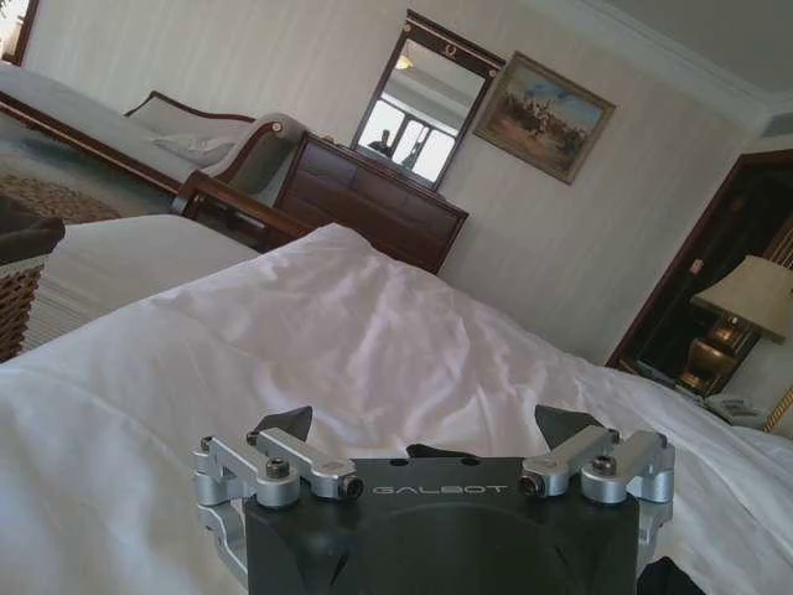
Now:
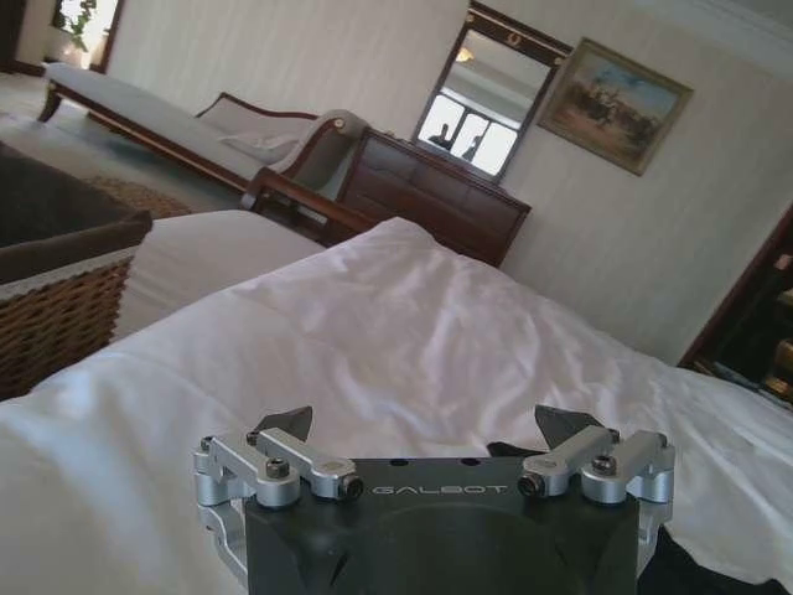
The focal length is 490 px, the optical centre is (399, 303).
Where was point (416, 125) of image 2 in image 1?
[356, 131]
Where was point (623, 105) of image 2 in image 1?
[553, 118]
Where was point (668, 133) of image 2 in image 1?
[594, 145]
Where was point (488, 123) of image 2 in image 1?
[429, 130]
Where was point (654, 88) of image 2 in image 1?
[581, 102]
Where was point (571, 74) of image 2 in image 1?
[505, 86]
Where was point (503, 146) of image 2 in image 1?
[442, 154]
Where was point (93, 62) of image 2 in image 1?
[7, 52]
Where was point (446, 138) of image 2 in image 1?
[387, 144]
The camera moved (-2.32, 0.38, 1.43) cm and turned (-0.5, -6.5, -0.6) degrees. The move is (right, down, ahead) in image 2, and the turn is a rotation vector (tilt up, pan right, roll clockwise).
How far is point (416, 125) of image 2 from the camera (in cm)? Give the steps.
In image 1: (356, 131)
Lens distortion: small
Without the rotation = (356, 131) rotated by (0.5, 6.5, 0.6) degrees = (413, 127)
Shift in x = 413 - 416 = -3 px, too small to triangulate
Depth ~ 337.3 cm
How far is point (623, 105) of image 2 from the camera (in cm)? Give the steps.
In image 1: (553, 118)
Lens distortion: small
Without the rotation = (553, 118) rotated by (0.5, 6.5, 0.6) degrees = (619, 107)
Shift in x = 619 - 623 = -4 px, too small to triangulate
Depth ~ 319.4 cm
